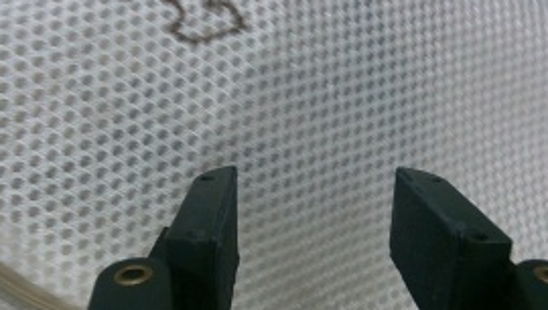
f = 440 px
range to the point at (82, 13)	5.2 inches.
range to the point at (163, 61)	5.4 inches.
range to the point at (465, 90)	6.6 inches.
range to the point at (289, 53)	5.3 inches.
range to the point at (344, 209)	5.7 inches.
